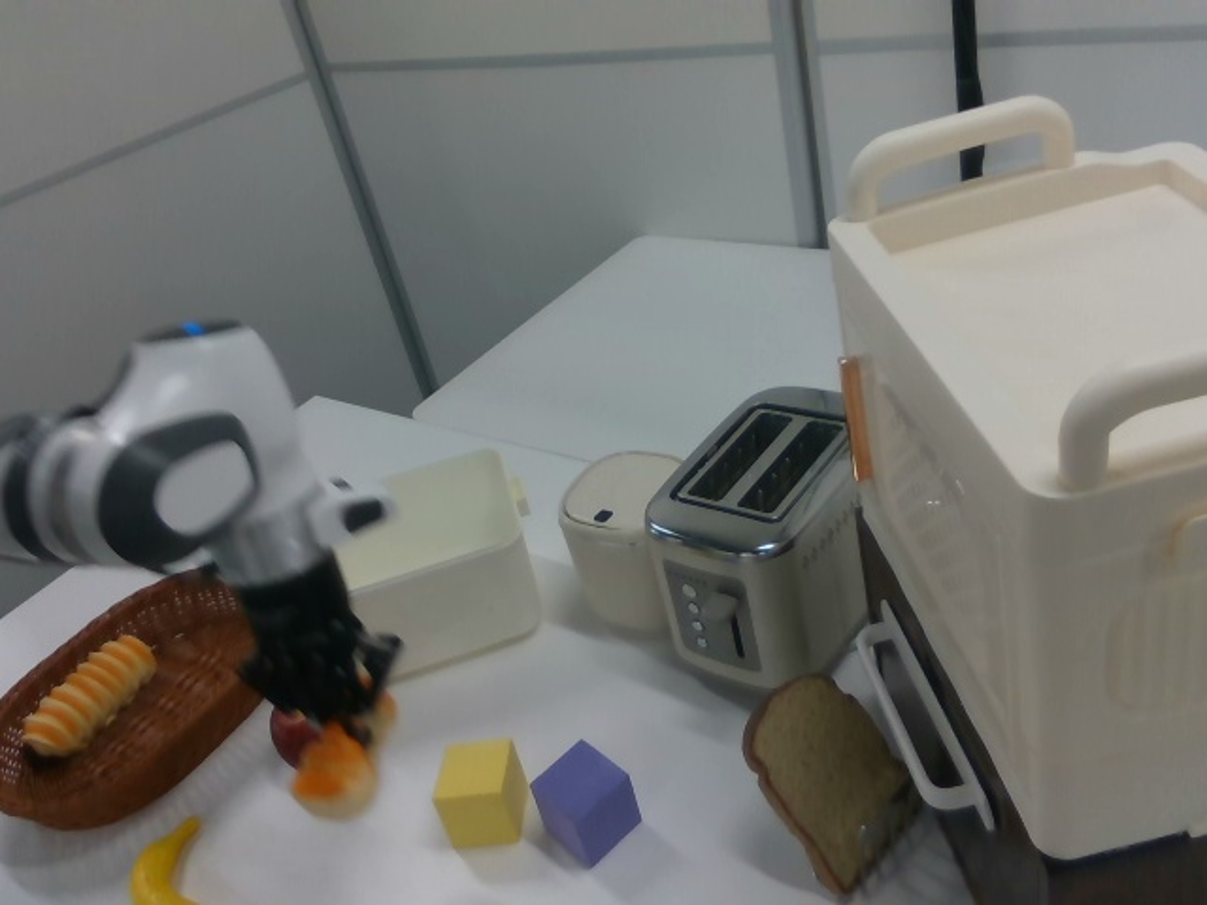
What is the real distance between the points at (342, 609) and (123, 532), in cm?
20.0
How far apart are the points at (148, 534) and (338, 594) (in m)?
0.18
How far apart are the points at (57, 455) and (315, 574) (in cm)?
19.4
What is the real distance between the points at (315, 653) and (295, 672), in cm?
2.7
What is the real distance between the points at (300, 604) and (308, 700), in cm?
9.9
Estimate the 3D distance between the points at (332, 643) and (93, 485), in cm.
23.5
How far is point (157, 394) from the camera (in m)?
0.71
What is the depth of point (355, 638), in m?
0.84
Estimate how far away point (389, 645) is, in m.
0.85
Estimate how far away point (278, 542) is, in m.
0.78
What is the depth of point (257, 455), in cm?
75.9
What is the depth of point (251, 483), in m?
0.74
